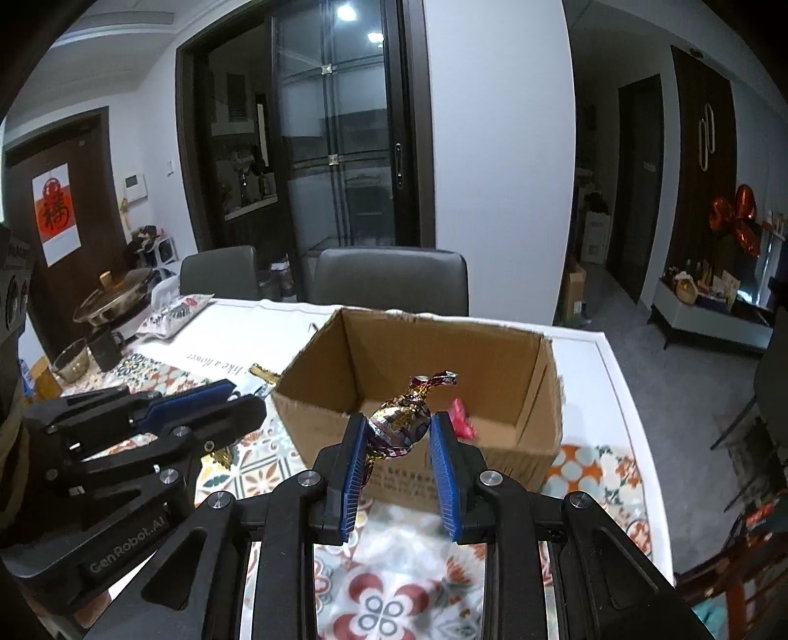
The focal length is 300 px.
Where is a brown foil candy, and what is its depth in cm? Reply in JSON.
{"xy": [400, 423], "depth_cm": 11.3}
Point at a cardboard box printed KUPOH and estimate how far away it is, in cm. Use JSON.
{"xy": [362, 358], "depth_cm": 37.6}
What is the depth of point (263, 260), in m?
2.33
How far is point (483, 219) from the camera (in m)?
1.18
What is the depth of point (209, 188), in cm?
156.1
